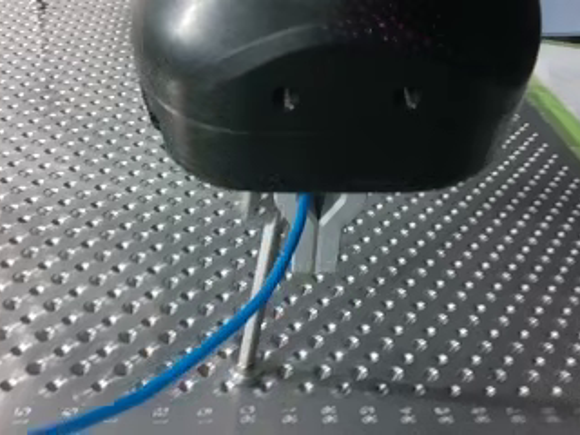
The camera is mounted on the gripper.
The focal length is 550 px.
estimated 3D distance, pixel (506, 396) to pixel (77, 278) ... 24 cm
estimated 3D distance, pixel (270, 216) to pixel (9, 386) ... 15 cm
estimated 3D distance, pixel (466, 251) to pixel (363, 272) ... 9 cm
